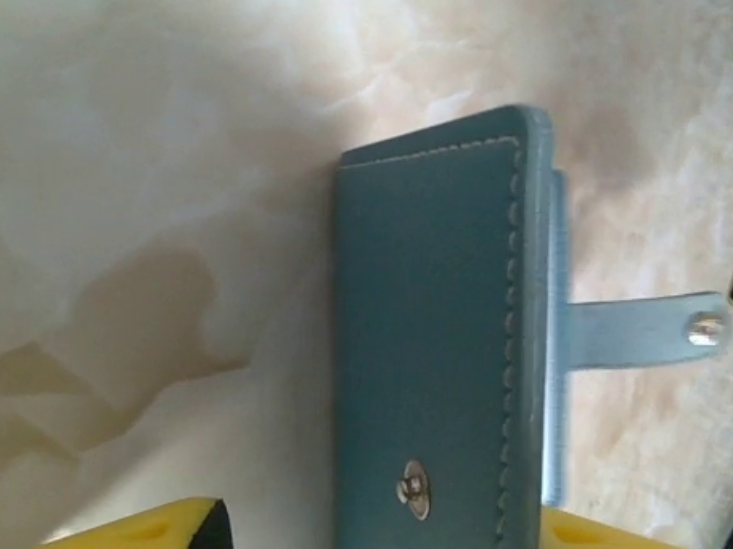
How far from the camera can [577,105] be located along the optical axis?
21.3 cm

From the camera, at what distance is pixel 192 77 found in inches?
4.25

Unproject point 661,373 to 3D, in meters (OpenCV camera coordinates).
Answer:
(0.138, 0.046, 0.295)

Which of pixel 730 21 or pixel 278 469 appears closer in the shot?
pixel 278 469

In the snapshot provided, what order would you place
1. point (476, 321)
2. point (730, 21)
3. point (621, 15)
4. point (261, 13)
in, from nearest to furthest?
1. point (476, 321)
2. point (261, 13)
3. point (621, 15)
4. point (730, 21)

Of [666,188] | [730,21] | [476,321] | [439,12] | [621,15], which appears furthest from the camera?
[730,21]

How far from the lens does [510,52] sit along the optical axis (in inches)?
7.12

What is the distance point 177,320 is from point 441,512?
2.13 inches

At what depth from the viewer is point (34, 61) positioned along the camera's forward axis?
89 mm

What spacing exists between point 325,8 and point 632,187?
0.169 m

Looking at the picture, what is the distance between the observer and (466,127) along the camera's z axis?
3.27 inches

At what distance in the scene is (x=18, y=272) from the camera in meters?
0.089

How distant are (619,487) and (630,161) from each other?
13.6 cm

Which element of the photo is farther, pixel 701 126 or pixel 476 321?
pixel 701 126

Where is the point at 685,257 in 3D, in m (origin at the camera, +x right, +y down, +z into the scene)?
(0.156, -0.008, 0.309)

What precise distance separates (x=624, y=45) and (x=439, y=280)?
0.632ft

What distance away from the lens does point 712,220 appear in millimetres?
340

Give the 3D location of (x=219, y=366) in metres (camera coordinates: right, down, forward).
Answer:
(-0.027, 0.017, 0.115)

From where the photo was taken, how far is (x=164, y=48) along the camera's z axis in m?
0.104

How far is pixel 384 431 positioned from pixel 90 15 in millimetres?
80

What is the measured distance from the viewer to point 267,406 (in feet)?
0.406

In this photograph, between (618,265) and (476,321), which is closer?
(476,321)

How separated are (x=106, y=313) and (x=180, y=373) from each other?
0.057 ft
